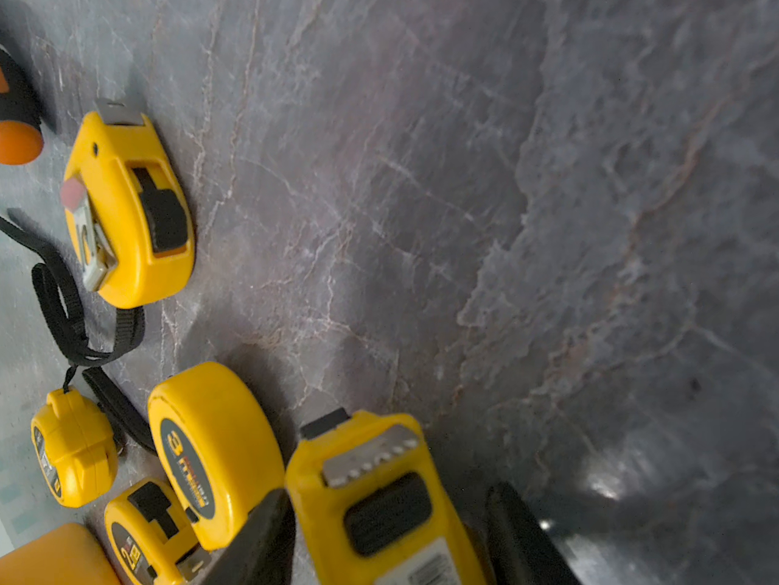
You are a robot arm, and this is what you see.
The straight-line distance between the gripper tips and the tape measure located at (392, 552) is 25 mm.
